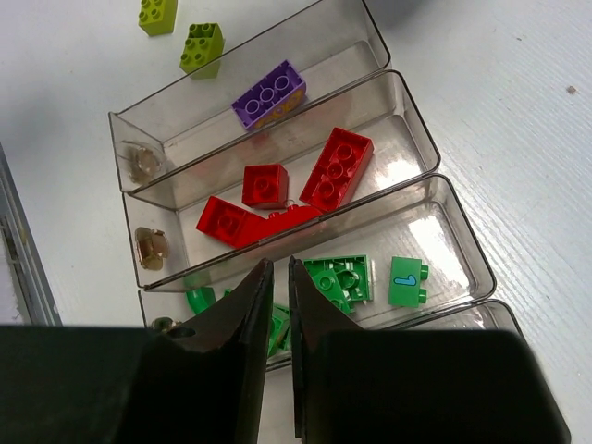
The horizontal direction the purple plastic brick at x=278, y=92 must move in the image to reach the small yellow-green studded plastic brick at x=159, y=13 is left.
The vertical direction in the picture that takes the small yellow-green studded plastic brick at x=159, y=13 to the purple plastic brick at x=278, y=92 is down.
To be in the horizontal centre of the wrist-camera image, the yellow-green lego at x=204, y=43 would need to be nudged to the right.
